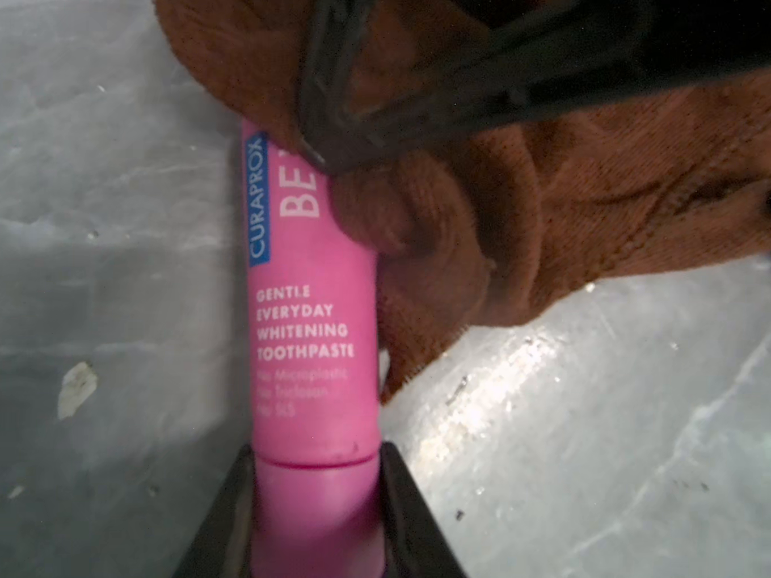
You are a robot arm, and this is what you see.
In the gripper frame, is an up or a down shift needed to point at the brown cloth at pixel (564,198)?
up

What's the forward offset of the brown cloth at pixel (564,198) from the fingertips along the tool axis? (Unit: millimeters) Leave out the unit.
40

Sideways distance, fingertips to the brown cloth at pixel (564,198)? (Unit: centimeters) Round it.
right by 7

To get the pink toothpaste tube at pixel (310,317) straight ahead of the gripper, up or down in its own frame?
up

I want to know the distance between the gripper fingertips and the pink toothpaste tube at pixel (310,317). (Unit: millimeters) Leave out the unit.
37

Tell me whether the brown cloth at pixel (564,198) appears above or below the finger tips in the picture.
above

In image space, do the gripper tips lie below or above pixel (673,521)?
above

